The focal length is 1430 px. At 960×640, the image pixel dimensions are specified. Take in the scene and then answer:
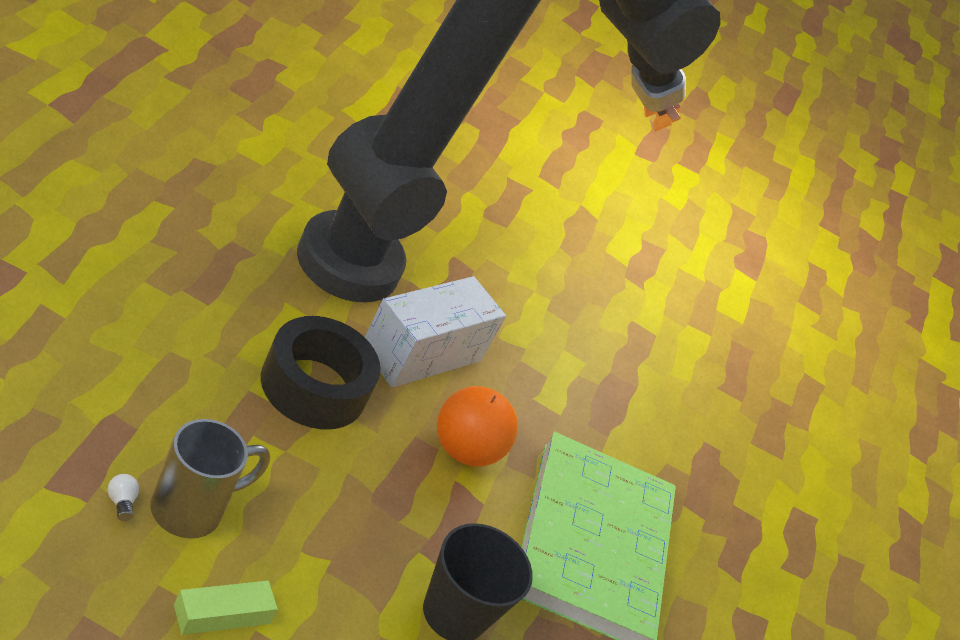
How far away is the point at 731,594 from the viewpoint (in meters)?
1.517

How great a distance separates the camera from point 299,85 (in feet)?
6.115

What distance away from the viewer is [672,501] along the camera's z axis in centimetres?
154.8

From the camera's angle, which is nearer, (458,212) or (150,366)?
(150,366)

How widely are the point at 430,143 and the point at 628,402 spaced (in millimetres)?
400

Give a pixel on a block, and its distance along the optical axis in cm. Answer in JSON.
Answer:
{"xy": [225, 607], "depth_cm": 123.7}

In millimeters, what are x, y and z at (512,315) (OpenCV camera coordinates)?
(39, -5, 1702)

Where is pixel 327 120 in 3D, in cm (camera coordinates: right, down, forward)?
(-19.6, -25.6, 183.4)

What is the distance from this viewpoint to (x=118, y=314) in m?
1.460

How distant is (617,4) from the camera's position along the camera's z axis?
5.171ft

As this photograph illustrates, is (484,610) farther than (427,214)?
No

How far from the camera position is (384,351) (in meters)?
1.534

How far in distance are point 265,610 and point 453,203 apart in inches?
27.90

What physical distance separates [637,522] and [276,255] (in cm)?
50.1

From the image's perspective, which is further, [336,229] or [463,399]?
[336,229]

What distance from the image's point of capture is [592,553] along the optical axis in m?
1.449

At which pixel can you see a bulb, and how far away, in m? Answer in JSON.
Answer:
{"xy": [123, 494], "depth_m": 1.280}

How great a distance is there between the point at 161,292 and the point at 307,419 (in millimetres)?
216

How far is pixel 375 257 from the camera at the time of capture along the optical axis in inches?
63.07
